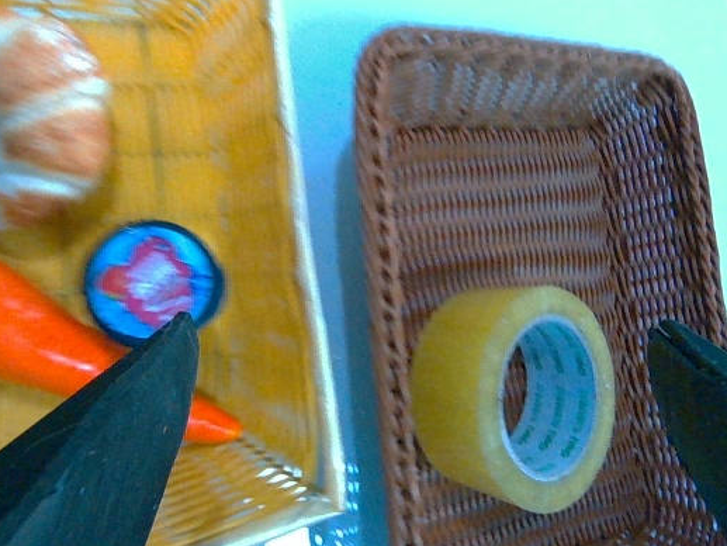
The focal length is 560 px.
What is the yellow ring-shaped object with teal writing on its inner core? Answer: A roll of tape
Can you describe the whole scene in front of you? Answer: Two woven baskets sit side by side on a pale surface, with my dark gripper fingers at the lower left and right edges. The yellow basket on the left holds an orange carrot-shaped item, a small round dark-rimmed object with a blue and red top, and a rounded orange item with pale stripes. The brown basket on the right holds a roll of yellowish tape.
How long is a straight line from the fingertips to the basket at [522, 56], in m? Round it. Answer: 0.26 m
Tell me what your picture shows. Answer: It shows a yellow basket with a few colourful items next to a brown basket with a roll of tape, seen from above between my dark gripper fingers.
